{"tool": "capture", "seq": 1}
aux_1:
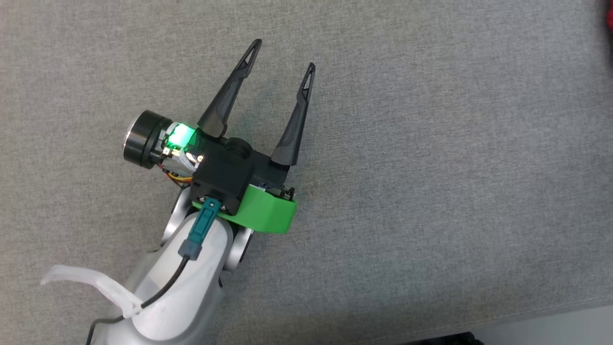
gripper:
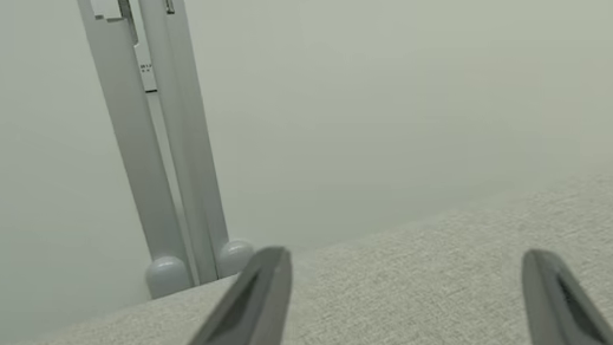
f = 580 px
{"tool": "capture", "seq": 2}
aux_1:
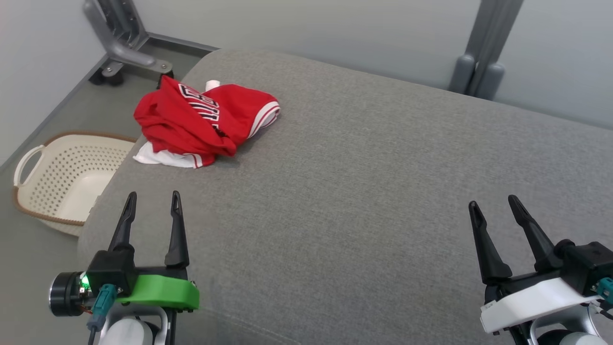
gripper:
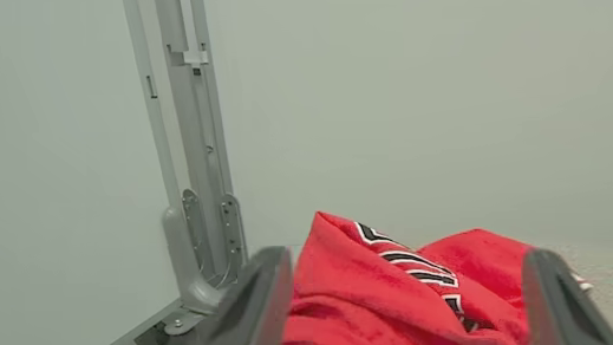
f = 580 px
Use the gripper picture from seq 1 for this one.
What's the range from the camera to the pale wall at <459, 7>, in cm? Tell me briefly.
I'd say 62.5 centimeters.

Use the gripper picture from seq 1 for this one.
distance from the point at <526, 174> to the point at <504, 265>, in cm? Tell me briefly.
That's roughly 50.2 centimeters.

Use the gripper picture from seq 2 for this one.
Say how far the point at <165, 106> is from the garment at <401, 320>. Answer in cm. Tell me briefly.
It's about 76.7 centimeters.

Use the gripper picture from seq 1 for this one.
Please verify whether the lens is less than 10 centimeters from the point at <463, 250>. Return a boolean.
False

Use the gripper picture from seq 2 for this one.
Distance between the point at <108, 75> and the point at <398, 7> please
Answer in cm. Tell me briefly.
The distance is about 43.5 centimeters.

